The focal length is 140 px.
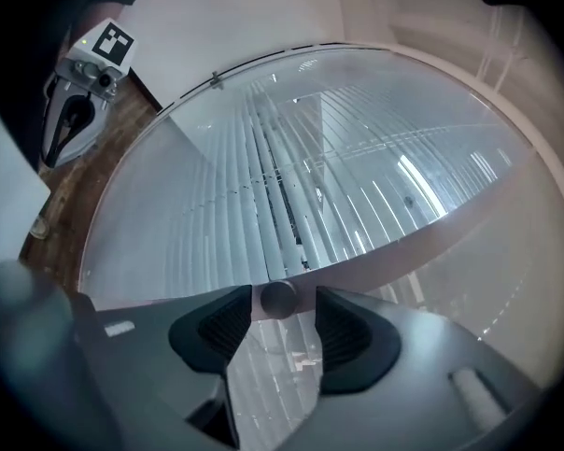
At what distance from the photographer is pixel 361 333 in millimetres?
46

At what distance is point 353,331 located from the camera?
0.053 meters

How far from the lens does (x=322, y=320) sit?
0.086 meters

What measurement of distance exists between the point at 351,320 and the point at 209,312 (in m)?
0.065

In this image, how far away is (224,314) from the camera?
0.208 feet

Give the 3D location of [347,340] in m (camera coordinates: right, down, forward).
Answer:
(0.033, 0.059, 0.057)

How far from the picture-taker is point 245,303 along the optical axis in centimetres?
8.7

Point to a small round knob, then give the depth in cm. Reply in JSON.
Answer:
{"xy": [278, 300], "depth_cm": 10.3}

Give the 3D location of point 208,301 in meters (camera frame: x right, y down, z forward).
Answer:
(-0.038, 0.040, 0.065)

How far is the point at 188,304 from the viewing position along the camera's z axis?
0.184ft

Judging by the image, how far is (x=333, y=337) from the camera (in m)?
0.071

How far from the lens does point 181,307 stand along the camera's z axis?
0.171 ft
